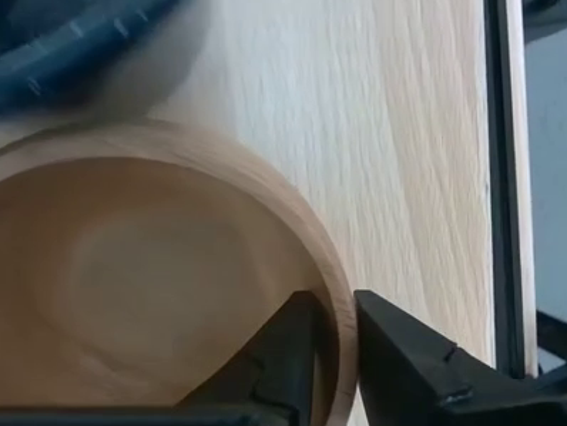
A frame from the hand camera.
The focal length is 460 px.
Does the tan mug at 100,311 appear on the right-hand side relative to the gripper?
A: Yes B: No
B
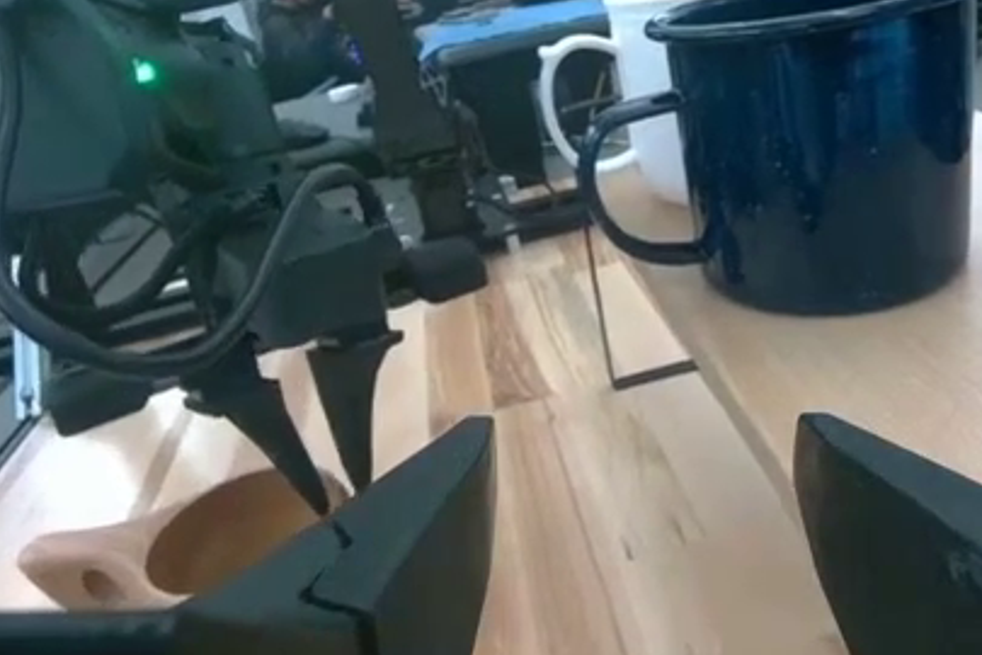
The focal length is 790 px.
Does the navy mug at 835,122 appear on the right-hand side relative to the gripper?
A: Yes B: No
A
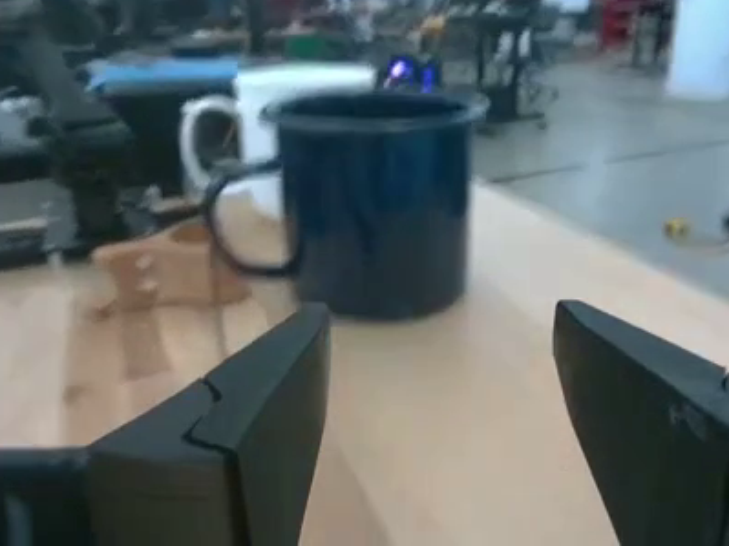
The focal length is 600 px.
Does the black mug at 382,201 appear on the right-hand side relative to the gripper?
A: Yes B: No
B
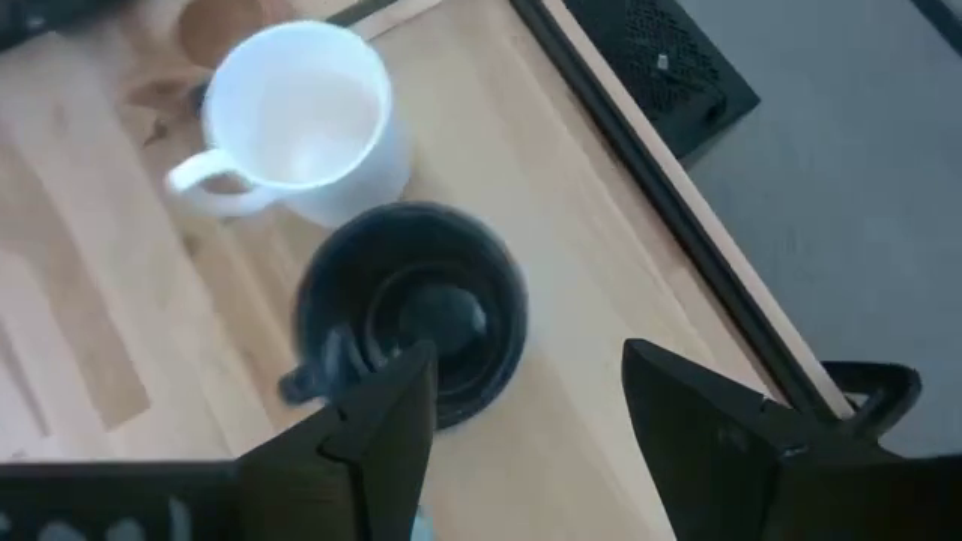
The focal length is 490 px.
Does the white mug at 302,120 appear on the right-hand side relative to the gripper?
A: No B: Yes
A
